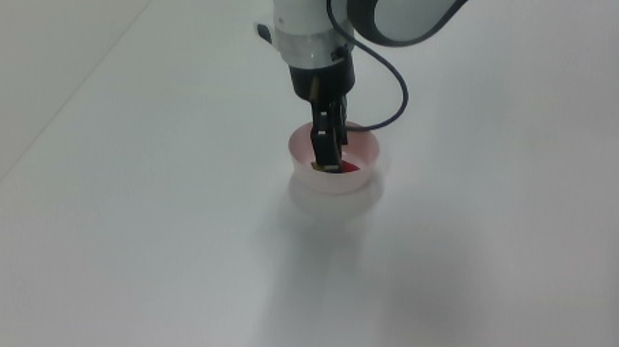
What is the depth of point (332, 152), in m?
0.97
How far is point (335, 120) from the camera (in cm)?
99.3
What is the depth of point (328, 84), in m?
0.95
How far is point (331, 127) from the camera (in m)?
0.99
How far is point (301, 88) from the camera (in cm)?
96.7
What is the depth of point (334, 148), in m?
0.97
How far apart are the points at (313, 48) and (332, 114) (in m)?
0.10
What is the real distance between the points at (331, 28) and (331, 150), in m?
0.15
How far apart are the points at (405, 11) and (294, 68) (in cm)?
20.1
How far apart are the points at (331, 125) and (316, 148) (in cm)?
3.4
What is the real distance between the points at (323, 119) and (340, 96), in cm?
3.5
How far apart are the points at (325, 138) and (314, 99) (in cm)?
4.8
